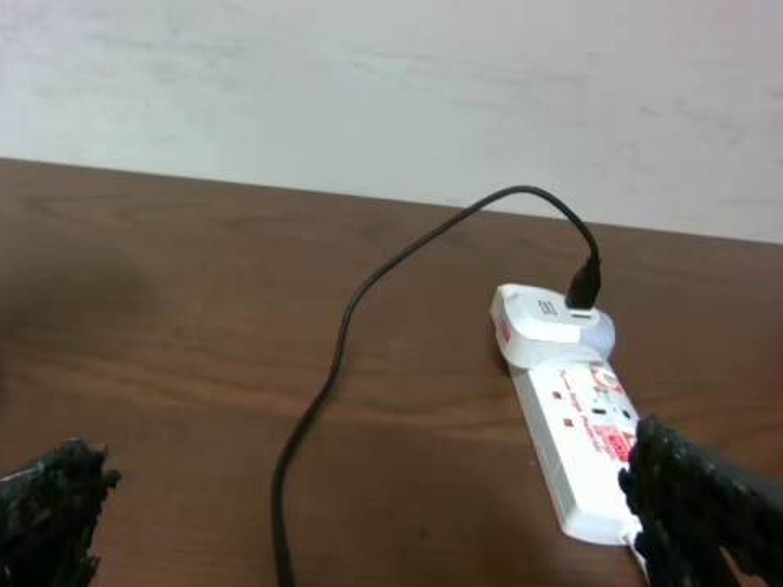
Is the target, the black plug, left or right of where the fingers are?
right

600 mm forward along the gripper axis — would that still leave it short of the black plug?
no

